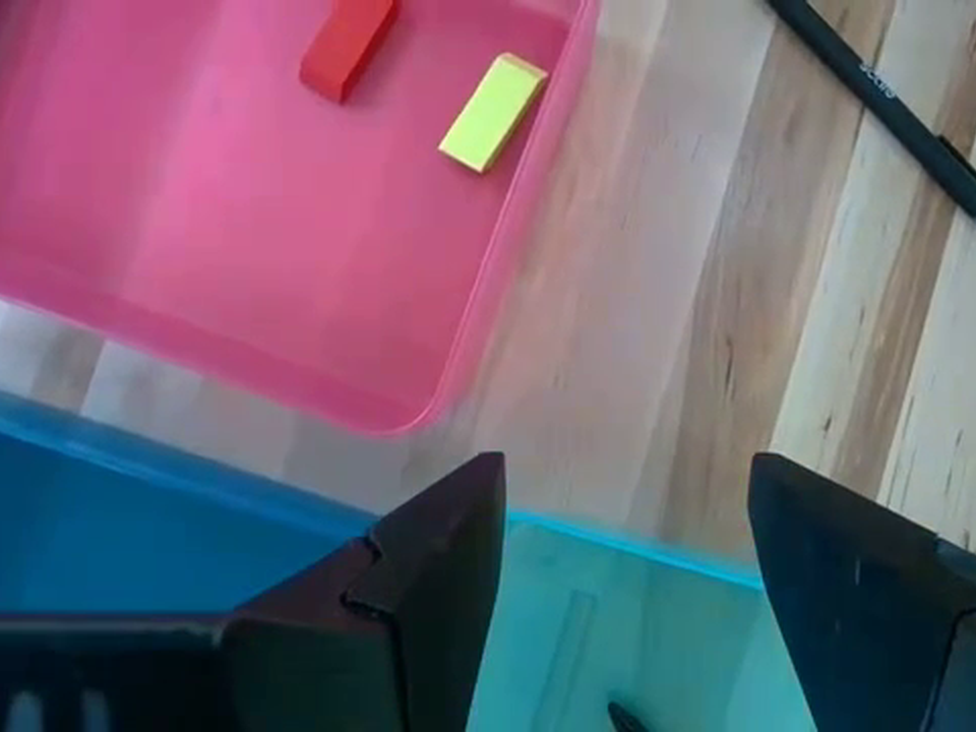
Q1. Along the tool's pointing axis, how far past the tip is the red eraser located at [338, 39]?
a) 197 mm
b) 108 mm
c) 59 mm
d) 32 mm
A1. a) 197 mm

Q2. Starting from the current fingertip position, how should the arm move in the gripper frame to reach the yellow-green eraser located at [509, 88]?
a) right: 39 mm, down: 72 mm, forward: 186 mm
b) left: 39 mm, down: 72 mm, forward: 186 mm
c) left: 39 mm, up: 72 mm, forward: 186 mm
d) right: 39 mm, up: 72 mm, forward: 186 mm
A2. c) left: 39 mm, up: 72 mm, forward: 186 mm

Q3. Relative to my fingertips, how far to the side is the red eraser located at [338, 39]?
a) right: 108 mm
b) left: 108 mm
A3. b) left: 108 mm

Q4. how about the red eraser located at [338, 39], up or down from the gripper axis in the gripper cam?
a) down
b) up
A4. b) up

